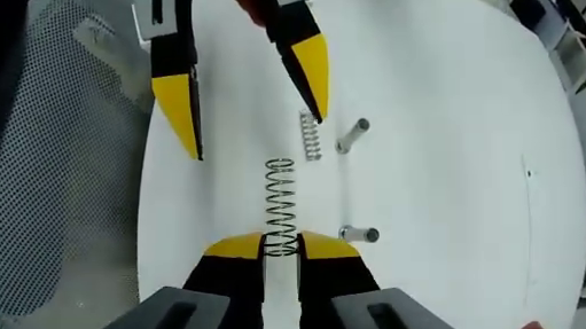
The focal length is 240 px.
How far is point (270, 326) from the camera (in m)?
0.170
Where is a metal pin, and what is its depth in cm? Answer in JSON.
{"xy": [361, 126], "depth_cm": 18.9}
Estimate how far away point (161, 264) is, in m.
0.187
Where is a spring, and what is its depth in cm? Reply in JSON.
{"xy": [307, 126], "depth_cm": 24.8}
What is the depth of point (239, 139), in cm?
24.0
